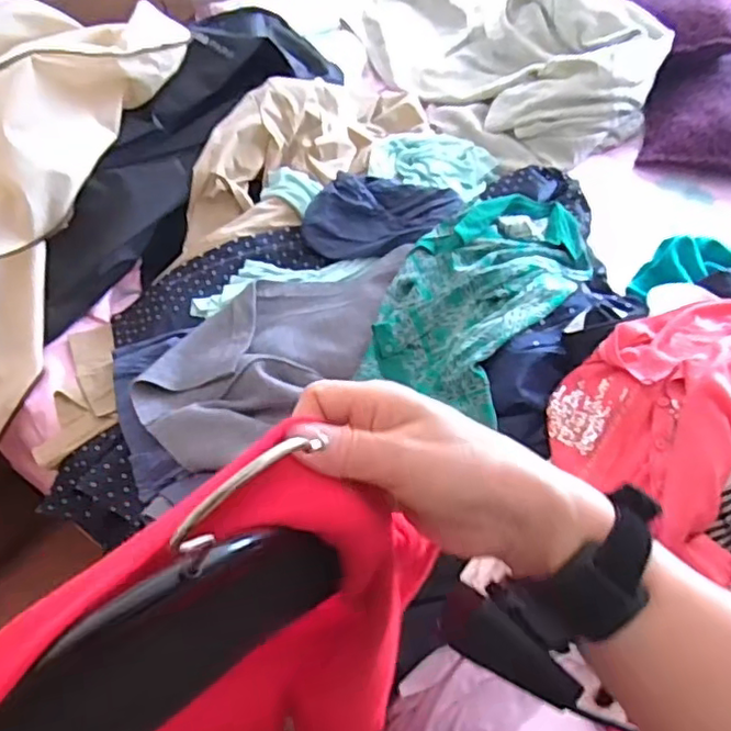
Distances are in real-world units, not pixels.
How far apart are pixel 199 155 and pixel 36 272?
335mm

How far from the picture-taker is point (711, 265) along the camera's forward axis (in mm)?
1049

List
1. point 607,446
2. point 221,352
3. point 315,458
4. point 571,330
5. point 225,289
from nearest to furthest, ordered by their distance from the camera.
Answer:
point 315,458 < point 607,446 < point 571,330 < point 221,352 < point 225,289

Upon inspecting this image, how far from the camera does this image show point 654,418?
785 millimetres

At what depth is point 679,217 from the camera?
126.2cm

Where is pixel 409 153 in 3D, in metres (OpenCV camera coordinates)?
(0.081, -0.390, 1.254)

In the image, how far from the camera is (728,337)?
84.0 cm

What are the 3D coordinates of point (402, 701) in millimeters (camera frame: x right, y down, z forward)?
(41, 378, 724)

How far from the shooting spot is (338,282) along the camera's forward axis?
1.048m

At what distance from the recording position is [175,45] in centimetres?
114.7

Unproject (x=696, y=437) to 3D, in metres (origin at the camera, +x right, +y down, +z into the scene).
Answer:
(0.370, 0.081, 0.747)

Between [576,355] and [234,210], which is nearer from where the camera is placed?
[576,355]

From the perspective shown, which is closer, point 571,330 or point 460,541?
point 460,541

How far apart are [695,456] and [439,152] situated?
76.1 centimetres

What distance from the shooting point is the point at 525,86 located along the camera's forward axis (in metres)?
1.297

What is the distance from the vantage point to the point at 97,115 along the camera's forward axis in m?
1.123

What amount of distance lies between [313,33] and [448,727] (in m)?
1.427

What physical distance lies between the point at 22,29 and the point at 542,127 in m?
0.913

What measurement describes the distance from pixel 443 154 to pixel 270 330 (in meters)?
0.521

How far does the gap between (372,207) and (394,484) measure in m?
0.902

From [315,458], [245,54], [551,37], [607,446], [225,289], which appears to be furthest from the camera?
[551,37]

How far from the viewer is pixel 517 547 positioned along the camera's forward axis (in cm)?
28.8

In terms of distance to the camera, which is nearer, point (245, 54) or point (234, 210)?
point (234, 210)
